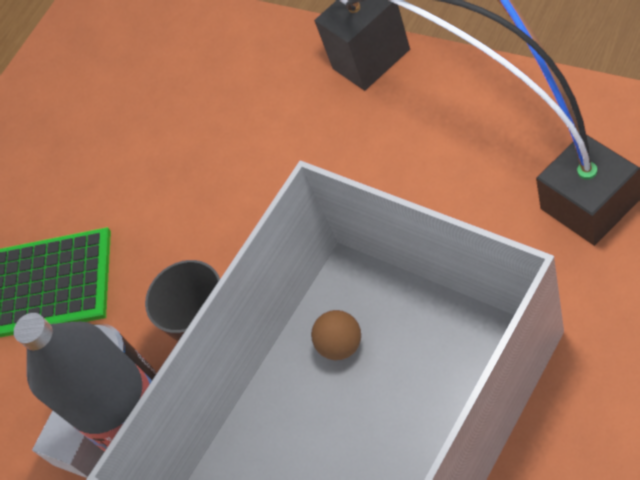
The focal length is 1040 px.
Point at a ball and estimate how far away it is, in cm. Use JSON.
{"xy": [336, 335], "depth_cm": 114.7}
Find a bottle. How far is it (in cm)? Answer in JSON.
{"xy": [81, 375], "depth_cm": 97.2}
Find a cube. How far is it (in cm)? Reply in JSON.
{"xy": [67, 447], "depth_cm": 116.3}
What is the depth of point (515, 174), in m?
1.26
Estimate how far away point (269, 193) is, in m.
1.34
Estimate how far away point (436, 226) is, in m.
1.07
